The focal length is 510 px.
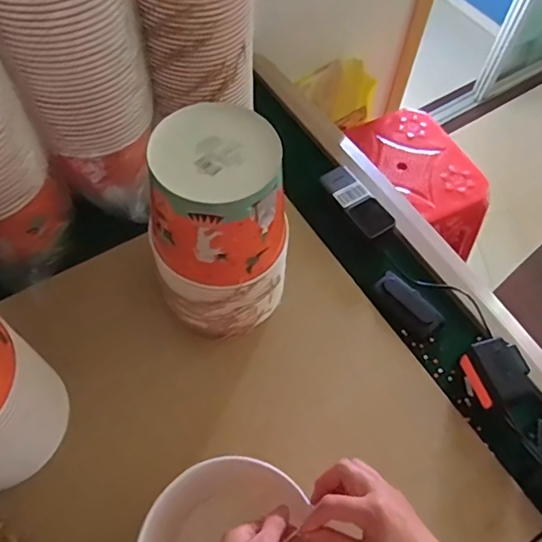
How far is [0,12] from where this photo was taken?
50.8cm

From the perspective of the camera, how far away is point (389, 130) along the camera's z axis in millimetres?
1132

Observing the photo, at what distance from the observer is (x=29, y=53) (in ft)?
1.810

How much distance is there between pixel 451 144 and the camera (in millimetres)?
1066

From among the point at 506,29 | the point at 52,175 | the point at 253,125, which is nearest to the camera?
the point at 253,125

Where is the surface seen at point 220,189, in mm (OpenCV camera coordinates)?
(-48, -77, 484)

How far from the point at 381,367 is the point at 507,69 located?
1.852 metres

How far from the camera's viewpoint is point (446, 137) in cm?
108.5

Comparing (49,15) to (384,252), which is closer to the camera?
(49,15)

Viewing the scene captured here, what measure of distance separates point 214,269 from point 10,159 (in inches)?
10.49

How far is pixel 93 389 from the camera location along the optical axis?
0.773m

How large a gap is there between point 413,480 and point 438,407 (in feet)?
0.304

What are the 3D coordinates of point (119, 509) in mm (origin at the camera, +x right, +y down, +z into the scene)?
(-221, 348, 752)

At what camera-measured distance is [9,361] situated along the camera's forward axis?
48.3cm

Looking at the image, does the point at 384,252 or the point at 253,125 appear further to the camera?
the point at 384,252

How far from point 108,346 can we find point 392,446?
0.437 metres

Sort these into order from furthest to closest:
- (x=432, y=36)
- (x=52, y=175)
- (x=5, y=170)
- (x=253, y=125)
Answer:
1. (x=432, y=36)
2. (x=52, y=175)
3. (x=5, y=170)
4. (x=253, y=125)

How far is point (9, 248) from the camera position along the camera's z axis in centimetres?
71.1

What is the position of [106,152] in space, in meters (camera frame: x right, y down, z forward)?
(-0.216, -0.155, 0.678)

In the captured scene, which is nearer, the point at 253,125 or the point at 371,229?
the point at 253,125

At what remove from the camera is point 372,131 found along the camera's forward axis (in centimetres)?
113.3

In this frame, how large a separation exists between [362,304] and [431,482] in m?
0.233

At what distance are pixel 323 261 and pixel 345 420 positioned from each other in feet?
0.689
